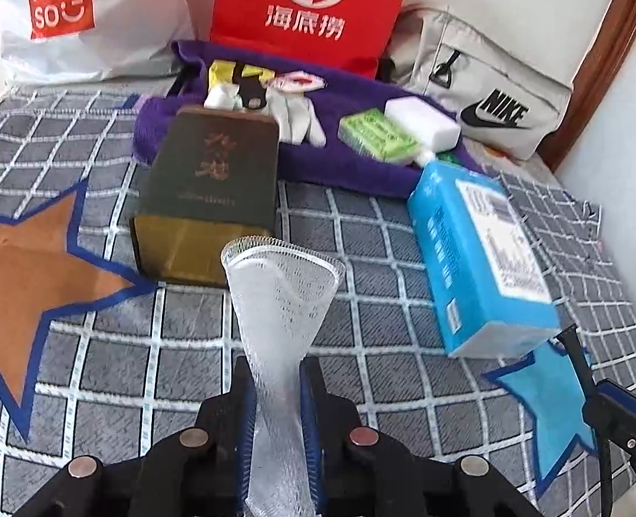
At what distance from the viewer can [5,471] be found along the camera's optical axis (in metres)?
0.110

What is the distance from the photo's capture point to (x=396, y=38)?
0.454 m

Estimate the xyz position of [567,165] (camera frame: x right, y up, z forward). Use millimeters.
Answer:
(577, 216, 667)

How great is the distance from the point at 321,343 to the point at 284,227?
9.7cm

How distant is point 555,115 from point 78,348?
712mm

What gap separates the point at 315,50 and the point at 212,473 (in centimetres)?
47.0

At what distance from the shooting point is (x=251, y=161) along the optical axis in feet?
0.710

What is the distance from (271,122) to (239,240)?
0.114 m

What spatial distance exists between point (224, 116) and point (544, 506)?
379 mm

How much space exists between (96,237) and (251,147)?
0.125 meters

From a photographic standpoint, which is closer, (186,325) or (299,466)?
(299,466)

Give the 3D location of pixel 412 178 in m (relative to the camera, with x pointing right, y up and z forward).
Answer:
(0.087, 0.072, 0.317)

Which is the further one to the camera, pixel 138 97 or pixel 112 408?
pixel 138 97

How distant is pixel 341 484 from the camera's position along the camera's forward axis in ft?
0.218

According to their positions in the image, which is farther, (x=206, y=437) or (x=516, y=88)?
(x=516, y=88)

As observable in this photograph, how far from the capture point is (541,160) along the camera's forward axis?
2.028 ft

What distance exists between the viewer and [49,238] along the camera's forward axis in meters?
0.204

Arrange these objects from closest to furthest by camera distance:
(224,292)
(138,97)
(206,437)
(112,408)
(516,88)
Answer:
(206,437) < (112,408) < (224,292) < (138,97) < (516,88)

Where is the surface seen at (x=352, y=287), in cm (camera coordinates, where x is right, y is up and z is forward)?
(2.5, -2.0, 25.7)

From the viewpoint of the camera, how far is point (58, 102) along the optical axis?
11.64 inches

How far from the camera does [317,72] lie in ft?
1.394

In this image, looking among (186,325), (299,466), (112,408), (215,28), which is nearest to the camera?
(299,466)

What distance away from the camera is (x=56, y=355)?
0.527ft
